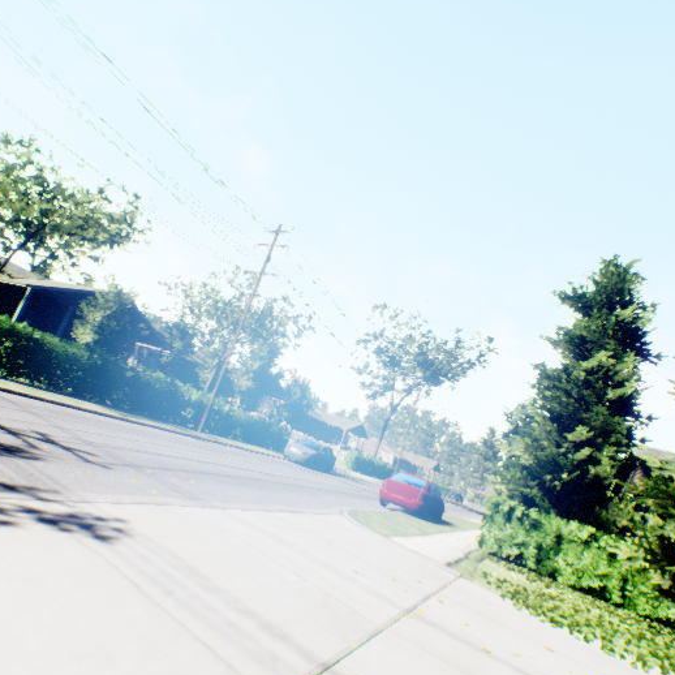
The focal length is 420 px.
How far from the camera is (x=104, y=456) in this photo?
7.40 meters

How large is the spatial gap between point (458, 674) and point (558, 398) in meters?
13.6

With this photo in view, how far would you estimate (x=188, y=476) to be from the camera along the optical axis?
8372 mm

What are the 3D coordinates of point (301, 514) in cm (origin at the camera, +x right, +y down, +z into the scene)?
(-78, 379, 865)

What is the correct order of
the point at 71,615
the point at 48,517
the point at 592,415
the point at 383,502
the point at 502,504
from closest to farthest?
the point at 71,615 → the point at 48,517 → the point at 502,504 → the point at 592,415 → the point at 383,502

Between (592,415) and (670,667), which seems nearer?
(670,667)

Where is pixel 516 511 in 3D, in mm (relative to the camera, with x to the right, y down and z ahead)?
(5518, 5450, 13002)

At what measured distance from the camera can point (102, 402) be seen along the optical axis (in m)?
18.6

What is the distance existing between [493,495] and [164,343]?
25452 mm

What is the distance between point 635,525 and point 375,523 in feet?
30.8

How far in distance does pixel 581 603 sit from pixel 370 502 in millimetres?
8253

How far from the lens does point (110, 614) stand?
8.37 ft

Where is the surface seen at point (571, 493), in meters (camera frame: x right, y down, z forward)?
(8.47, 5.74, 15.43)

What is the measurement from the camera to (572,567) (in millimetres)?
11925

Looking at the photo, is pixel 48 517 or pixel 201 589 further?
pixel 48 517

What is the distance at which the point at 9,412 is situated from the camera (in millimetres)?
8462

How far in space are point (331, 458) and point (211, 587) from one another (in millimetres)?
24619

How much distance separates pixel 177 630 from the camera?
268 cm

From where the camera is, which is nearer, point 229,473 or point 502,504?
point 229,473

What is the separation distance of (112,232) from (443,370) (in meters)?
41.9

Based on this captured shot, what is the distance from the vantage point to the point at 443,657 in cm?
394

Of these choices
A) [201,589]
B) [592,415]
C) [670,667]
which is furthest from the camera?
[592,415]

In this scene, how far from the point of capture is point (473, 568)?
9262mm
